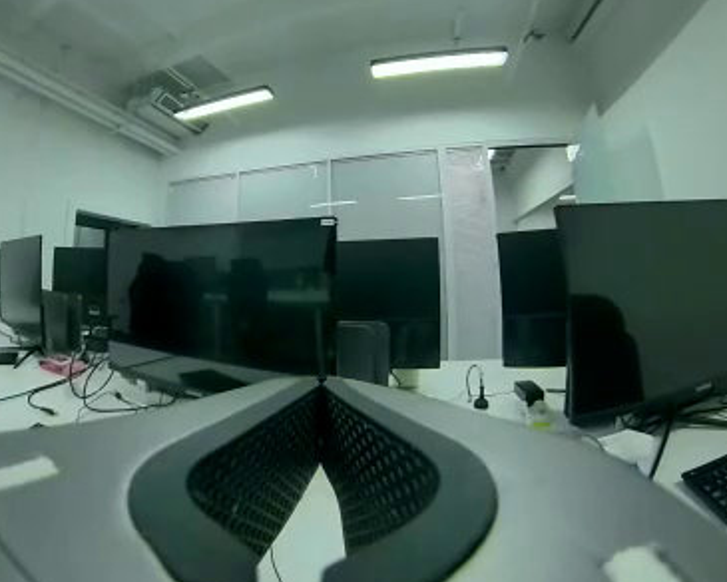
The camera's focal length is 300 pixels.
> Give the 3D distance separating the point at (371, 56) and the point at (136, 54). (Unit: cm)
About 254.6 centimetres
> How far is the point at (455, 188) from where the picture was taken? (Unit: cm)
About 268.9 centimetres
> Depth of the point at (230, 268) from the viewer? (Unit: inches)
About 20.4 inches
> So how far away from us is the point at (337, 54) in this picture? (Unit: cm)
About 261.9 centimetres
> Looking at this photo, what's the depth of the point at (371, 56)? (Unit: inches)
About 104.4 inches
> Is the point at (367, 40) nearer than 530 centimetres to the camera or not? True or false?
True
